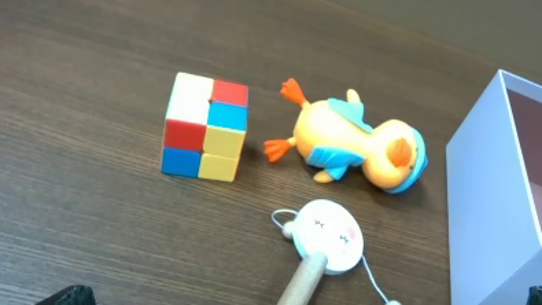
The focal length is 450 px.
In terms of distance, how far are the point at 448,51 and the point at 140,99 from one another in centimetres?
40.7

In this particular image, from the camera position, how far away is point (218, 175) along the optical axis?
1.019 ft

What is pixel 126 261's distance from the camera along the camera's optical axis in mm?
256

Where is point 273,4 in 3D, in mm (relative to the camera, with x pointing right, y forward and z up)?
(4, 533, 176)

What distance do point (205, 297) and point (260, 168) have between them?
111 millimetres

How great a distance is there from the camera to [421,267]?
0.985ft

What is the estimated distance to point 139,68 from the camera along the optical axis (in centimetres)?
38.4

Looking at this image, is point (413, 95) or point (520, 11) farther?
point (520, 11)

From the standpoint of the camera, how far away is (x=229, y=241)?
0.281m

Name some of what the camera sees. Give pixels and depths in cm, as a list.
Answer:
- cube (206, 127): 27.8 cm

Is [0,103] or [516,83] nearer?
[0,103]

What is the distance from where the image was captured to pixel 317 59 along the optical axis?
0.469m

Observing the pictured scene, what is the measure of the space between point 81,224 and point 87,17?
231 mm

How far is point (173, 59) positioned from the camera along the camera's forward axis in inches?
15.92

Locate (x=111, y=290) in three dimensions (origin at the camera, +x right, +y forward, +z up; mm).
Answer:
(-83, 242, -72)

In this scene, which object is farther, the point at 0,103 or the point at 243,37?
the point at 243,37

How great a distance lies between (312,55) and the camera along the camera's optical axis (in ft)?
1.545

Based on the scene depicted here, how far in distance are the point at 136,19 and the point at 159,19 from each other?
0.022 metres
